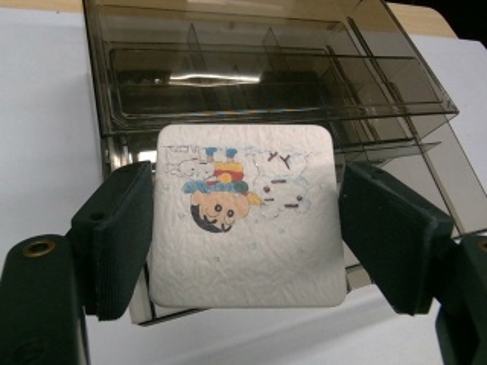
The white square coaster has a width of 0.054 metres.
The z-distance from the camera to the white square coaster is 0.095 metres.
